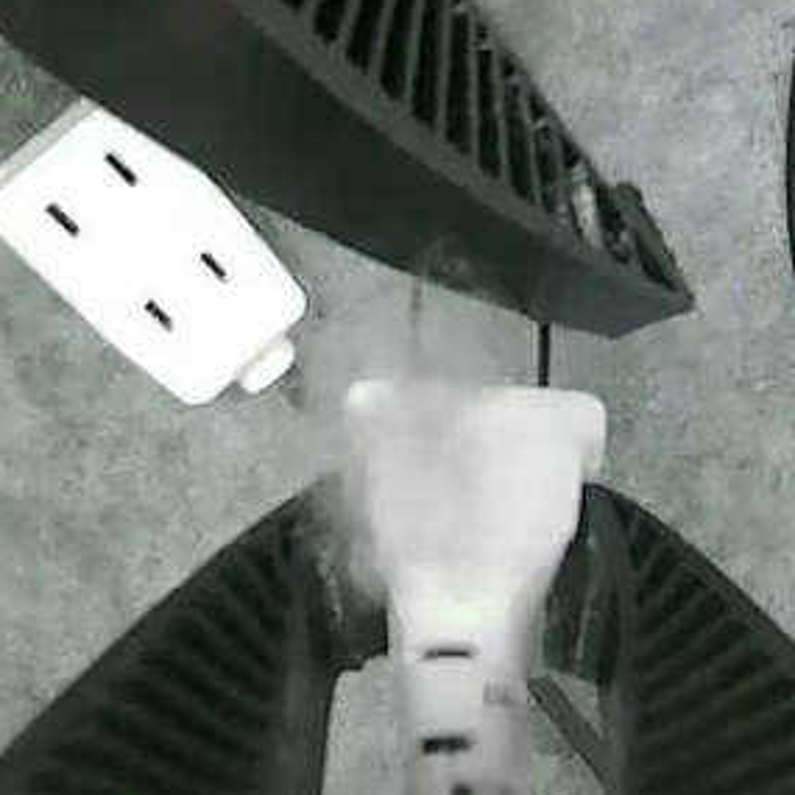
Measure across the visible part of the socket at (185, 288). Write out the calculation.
Real span: about 5.8 cm
Opposite edges: (34, 137), (275, 378)
Span in the image = sqrt((275 - 34)^2 + (378 - 137)^2) = 341 px
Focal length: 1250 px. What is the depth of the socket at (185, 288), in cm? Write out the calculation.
Depth = focal length * real span / span in the image = 1250 * 5.8 / 341 = 21.3 cm
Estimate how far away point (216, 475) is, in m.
0.238
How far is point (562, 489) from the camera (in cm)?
11.9
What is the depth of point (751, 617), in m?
0.109
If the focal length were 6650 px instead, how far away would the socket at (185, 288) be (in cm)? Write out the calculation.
Depth = focal length * real span / span in the image = 6650 * 5.8 / 341 = 113.1 cm
